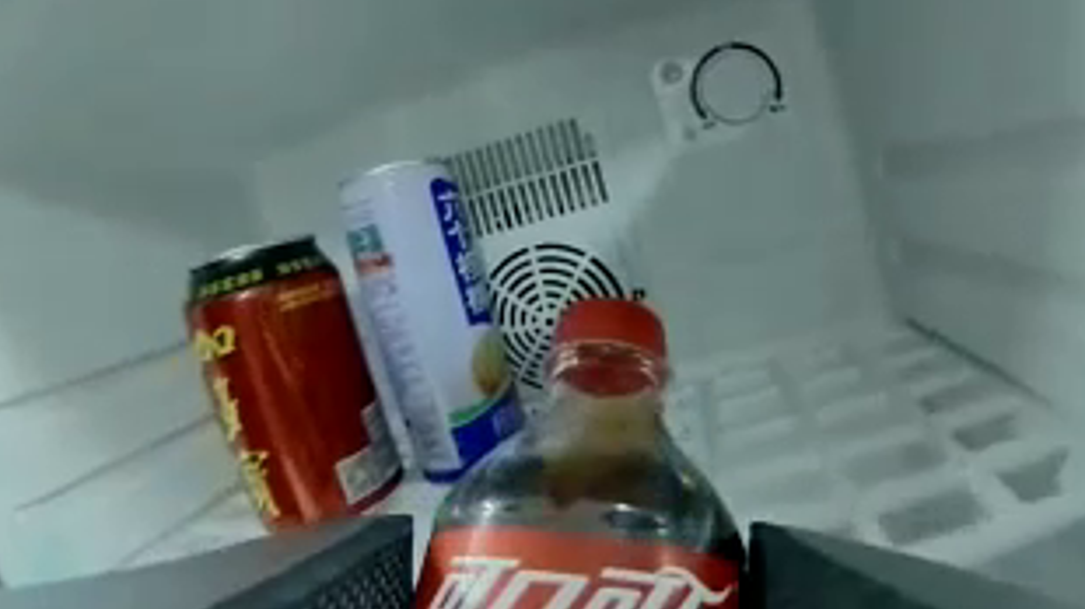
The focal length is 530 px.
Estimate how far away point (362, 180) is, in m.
0.199
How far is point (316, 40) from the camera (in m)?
0.191
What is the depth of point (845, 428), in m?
0.170
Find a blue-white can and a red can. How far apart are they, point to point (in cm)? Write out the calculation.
Blue-white can: at (414, 316), depth: about 20.1 cm
Red can: at (288, 390), depth: about 17.3 cm
Difference across the image: about 4.7 cm
Depth difference = 20.1 - 17.3 = 2.8 cm
Straight-line distance = sqrt(difference across the image^2 + depth difference^2) = sqrt(4.7^2 + 2.8^2) = 5.5 cm
